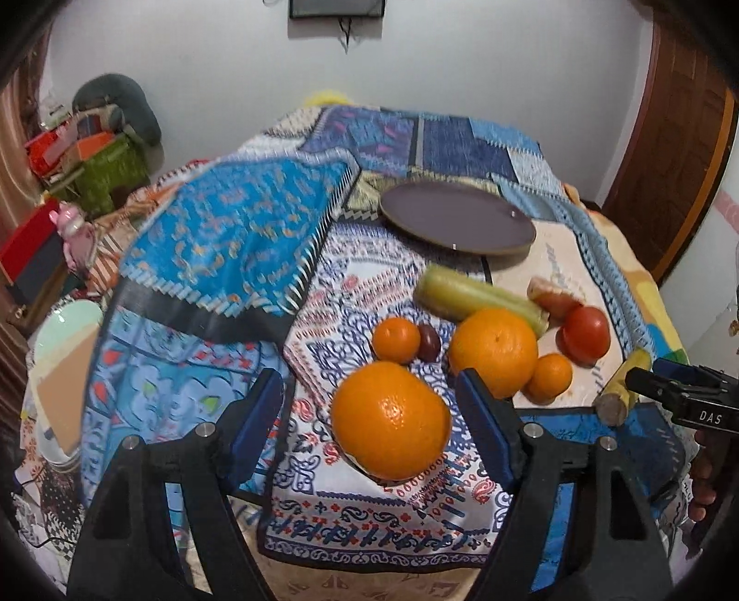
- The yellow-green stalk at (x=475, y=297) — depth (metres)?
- 0.211 metres
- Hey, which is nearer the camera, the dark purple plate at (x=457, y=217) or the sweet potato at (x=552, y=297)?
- the sweet potato
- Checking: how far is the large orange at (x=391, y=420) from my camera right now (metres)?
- 0.118 metres
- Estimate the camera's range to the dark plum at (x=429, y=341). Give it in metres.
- 0.202 metres
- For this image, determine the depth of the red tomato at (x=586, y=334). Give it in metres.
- 0.183 metres
